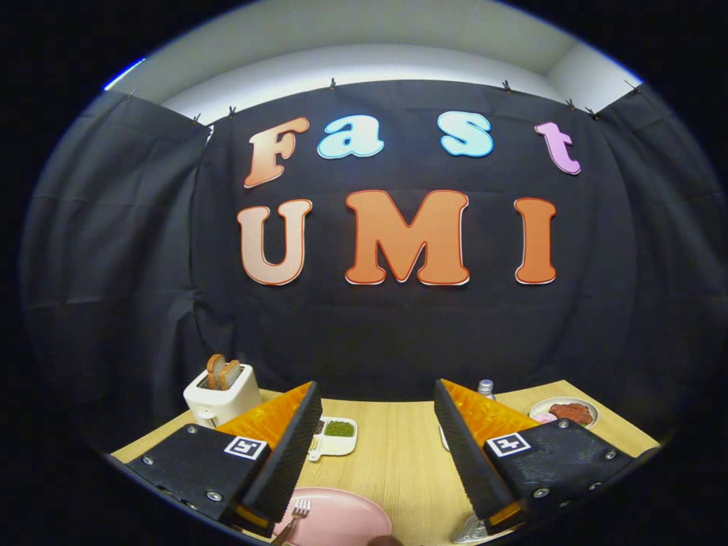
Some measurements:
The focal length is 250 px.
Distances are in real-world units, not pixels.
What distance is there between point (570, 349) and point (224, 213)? 1408 millimeters
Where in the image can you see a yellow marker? Not in this picture
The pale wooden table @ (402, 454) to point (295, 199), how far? 867 millimeters
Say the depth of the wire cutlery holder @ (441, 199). Not in the image
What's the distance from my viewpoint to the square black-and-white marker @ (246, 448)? 58 millimeters
